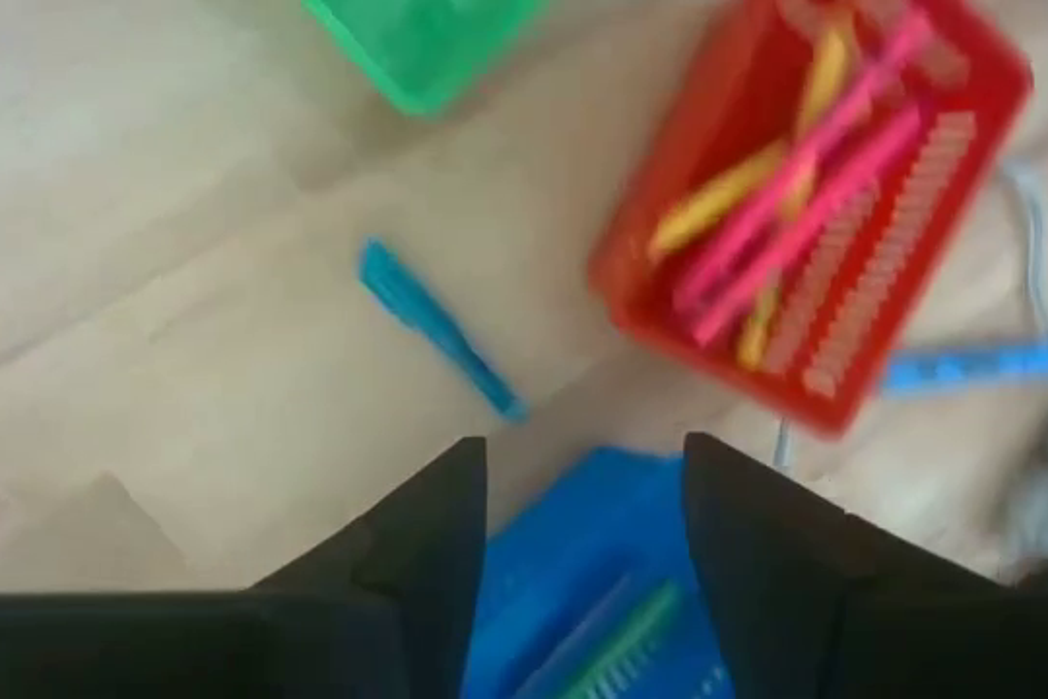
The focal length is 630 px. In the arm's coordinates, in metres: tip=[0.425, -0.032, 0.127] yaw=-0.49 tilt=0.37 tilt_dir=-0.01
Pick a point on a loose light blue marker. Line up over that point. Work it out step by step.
Loose light blue marker: pixel (425, 315)
Where the gripper would land: (437, 339)
Error right in the picture ≈ -0.005 m
Error up in the picture ≈ 0.009 m
Picture right, in the arm's axes = (cos(yaw), sin(yaw)) = (cos(-0.49), sin(-0.49)) = (0.882, -0.471)
Picture up, in the arm's axes = (-sin(yaw), cos(yaw)) = (0.471, 0.882)
Move = error right * picture right + error up * picture up = -0.005 * (0.882, -0.471) + 0.009 * (0.471, 0.882) = (0.000, 0.010) m
Target = tip + move = (0.425, -0.032) + (0.000, 0.010) = (0.425, -0.022) m
Distance to move = sqrt(0.000^2 + 0.010^2) = 0.010 m
Lined up before the move (within 0.02 m)? 0.010 < 0.02, so yes
